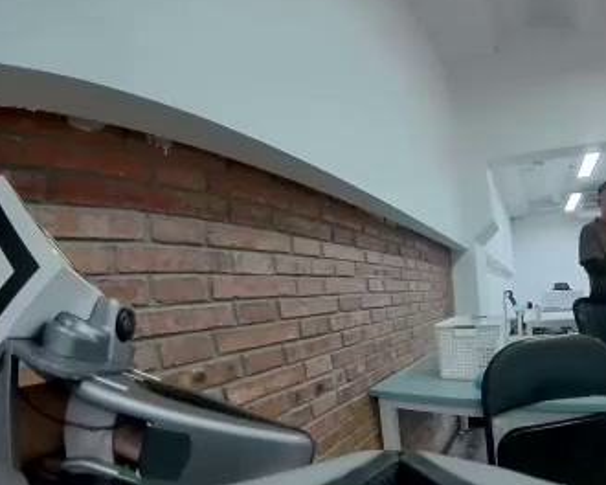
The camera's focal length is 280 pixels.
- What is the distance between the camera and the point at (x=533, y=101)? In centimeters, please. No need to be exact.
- The point at (x=533, y=101) sits about 163 centimeters away.
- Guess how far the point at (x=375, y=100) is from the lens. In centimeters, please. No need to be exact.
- Roughly 103 centimeters from the viewpoint.
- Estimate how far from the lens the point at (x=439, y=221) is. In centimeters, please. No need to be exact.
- Its depth is about 136 centimeters.
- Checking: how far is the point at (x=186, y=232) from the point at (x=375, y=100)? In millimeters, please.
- Around 830 millimeters.
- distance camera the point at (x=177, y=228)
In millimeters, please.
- Roughly 583 millimeters from the viewpoint.
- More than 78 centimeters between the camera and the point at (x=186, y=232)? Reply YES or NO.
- NO
